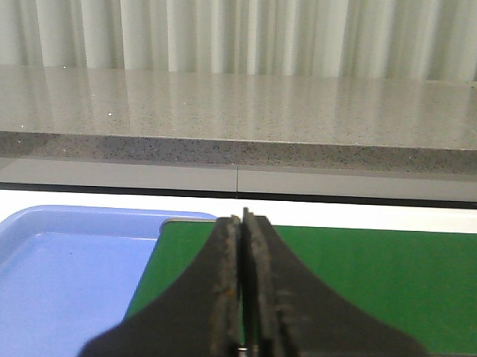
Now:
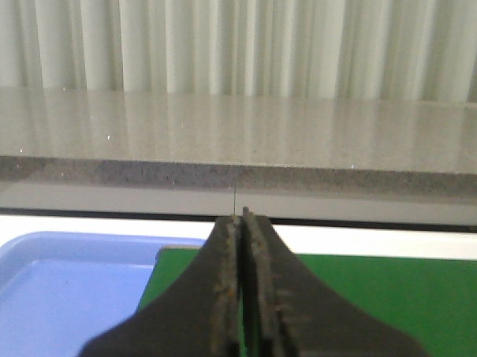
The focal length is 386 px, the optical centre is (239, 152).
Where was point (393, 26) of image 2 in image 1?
[400, 3]
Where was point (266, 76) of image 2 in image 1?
[269, 54]
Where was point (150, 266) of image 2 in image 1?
[154, 239]
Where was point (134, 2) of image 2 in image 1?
out of view
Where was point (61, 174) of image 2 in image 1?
[63, 150]
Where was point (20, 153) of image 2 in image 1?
[21, 129]
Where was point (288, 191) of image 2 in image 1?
[292, 168]
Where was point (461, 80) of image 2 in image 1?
[467, 59]
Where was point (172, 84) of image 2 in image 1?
[173, 63]
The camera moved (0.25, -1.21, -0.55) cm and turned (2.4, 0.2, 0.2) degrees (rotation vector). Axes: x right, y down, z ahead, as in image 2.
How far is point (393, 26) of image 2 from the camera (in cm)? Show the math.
Same point in image 1: (400, 3)
Lens distortion: small
With the camera's turn undone = (400, 3) rotated by (-2.4, -0.2, -0.2) degrees = (396, 21)
Disparity in y = 21 - 26 = -5 px, too small to triangulate
Estimated depth ~ 103.3 cm
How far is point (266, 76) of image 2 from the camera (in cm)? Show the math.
Same point in image 1: (269, 54)
Lens distortion: small
With the camera's turn undone = (269, 54) rotated by (-2.4, -0.2, -0.2) degrees = (267, 71)
Disparity in y = 71 - 76 = -5 px, too small to triangulate
Estimated depth ~ 108.8 cm
